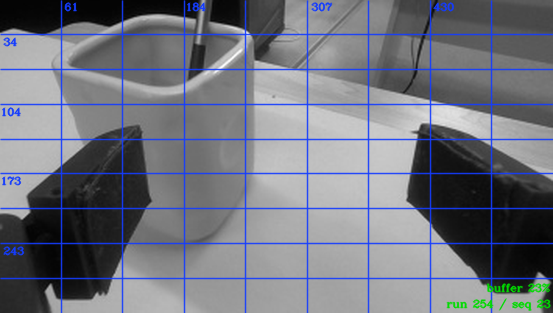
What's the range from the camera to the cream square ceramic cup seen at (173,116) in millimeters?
142 mm

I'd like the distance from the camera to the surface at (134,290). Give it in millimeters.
183 mm

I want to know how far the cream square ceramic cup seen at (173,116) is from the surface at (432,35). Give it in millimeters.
1422 mm

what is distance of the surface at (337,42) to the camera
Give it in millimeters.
2189 mm

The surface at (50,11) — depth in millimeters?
1020 mm

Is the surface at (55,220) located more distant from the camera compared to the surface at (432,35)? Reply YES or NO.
NO

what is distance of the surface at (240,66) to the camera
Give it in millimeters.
169 mm

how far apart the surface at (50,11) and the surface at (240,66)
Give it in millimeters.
1177 mm

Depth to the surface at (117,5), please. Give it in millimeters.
1220 mm

